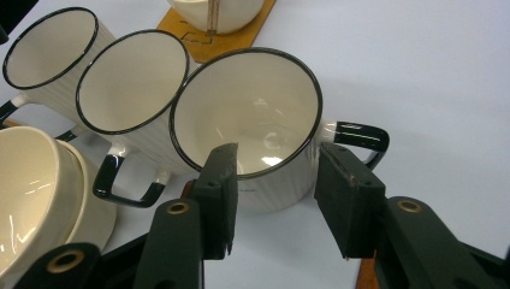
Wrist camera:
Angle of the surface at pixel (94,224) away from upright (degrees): 13
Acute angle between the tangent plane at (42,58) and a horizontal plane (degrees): 89
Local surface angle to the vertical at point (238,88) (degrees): 3
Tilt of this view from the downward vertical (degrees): 27
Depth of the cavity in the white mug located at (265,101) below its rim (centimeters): 8.9
